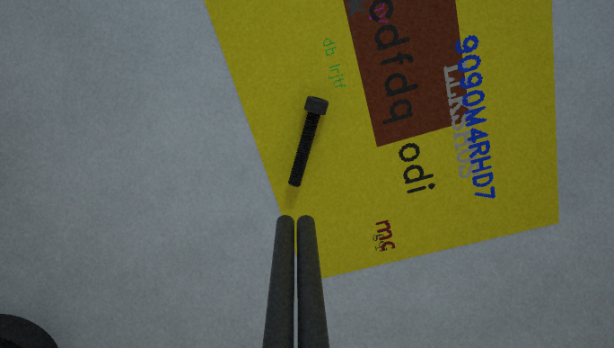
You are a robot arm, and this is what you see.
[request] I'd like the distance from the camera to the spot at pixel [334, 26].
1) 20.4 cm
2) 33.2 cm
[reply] 1) 20.4 cm
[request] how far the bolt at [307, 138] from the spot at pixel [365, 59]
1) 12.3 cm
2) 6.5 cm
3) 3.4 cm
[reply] 2) 6.5 cm
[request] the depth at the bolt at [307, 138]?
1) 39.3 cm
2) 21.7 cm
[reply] 2) 21.7 cm
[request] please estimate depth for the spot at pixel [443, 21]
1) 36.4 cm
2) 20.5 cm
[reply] 2) 20.5 cm
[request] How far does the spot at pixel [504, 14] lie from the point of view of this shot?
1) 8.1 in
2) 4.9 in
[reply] 1) 8.1 in
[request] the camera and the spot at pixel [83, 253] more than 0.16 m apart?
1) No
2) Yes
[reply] 2) Yes
